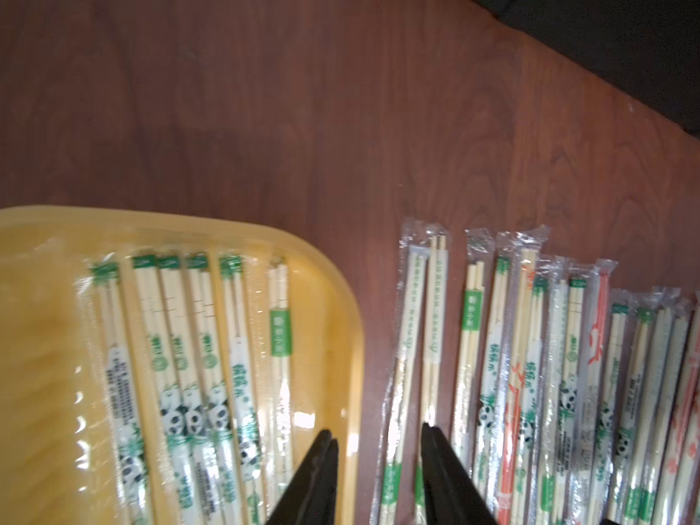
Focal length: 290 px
Ignoring sideways offset, the yellow tray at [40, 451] is ahead of the fingertips along the approach axis by 3.3 centimeters.
Lining the jaws up with the yellow tray requires a translation of 17.9 centimeters left and 6.1 centimeters down.
